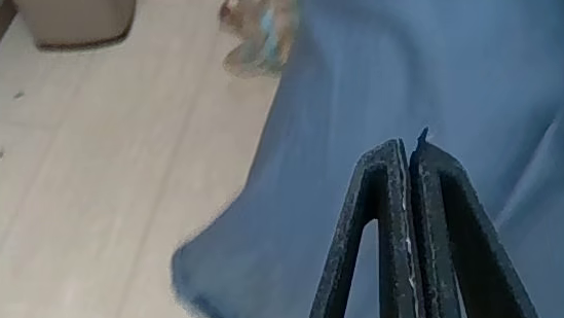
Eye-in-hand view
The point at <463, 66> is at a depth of 13.0 in.
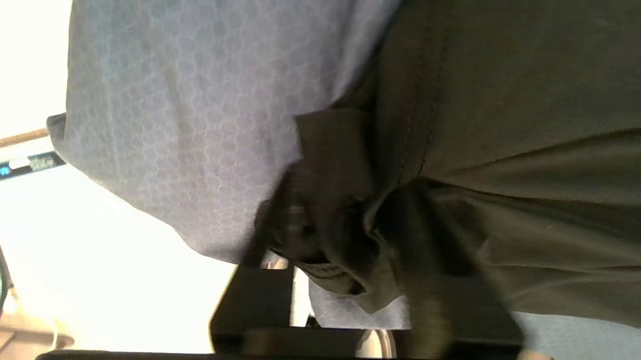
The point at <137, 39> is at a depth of 5.5 in.
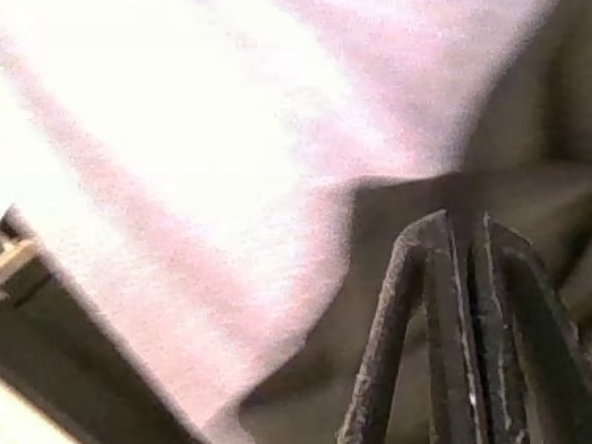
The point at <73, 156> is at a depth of 8.7 in.
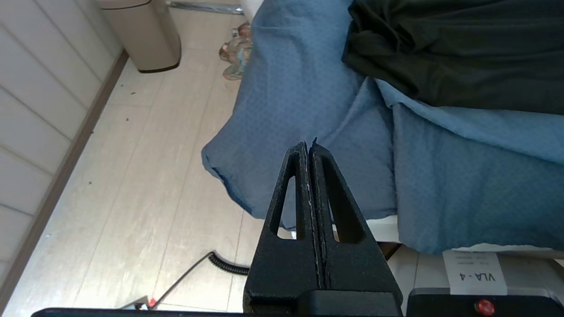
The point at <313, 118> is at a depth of 12.2 in.
